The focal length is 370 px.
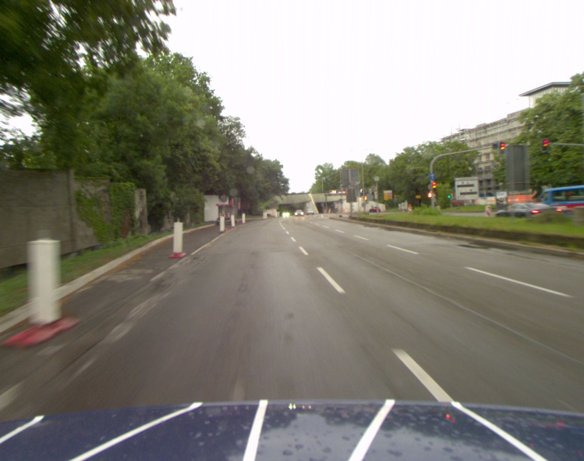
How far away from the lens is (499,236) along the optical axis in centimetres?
1517

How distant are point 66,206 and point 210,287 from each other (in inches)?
403

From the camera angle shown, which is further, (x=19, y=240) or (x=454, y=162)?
(x=454, y=162)

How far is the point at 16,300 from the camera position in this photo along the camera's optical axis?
6.66 metres

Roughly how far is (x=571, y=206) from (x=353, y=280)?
23435 millimetres

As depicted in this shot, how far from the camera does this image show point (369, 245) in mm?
17337

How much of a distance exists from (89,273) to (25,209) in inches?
270

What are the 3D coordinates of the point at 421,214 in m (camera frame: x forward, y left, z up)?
(33.11, -10.92, 1.40)

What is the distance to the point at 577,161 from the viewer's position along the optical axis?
48.8 metres

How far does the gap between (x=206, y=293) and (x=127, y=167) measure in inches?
979

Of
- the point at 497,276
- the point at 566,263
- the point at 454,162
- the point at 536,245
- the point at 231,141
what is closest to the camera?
the point at 497,276

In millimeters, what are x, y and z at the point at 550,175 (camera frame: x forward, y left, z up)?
(52495, -34197, 7476)

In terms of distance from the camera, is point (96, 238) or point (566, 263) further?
point (96, 238)

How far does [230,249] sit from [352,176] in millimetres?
32908

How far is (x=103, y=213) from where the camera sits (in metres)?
19.2

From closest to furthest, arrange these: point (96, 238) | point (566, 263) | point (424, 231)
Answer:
point (566, 263)
point (96, 238)
point (424, 231)

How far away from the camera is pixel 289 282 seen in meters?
8.90

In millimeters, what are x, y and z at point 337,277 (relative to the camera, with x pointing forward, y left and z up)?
(9529, -1070, -1153)

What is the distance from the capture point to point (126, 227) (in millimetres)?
23968

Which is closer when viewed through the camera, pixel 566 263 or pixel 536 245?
pixel 566 263

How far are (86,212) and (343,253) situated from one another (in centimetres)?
1326

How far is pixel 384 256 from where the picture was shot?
1340 centimetres

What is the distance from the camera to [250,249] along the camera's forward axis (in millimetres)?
16155
